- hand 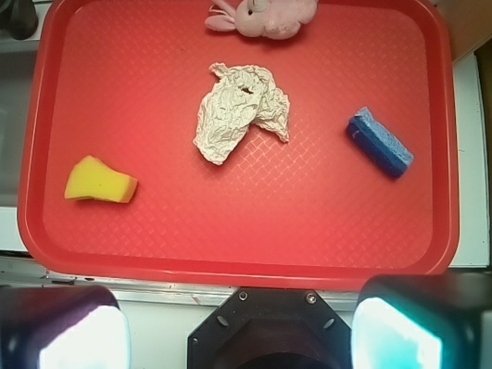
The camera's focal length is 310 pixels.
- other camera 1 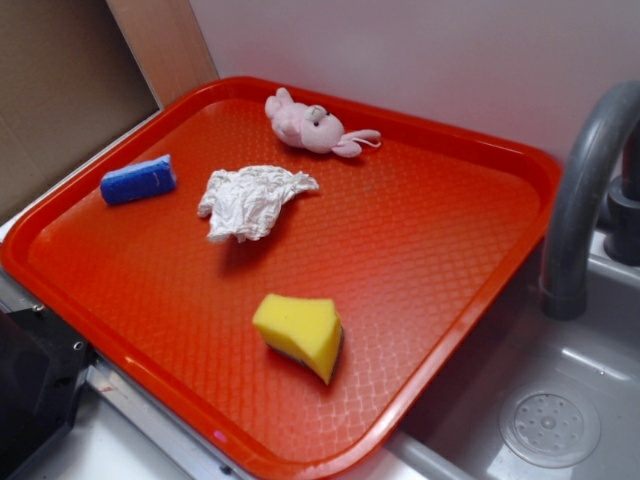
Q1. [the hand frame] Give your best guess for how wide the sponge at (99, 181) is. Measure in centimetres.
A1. Approx. 4 centimeters

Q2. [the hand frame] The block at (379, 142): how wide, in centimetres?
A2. Approx. 3 centimeters

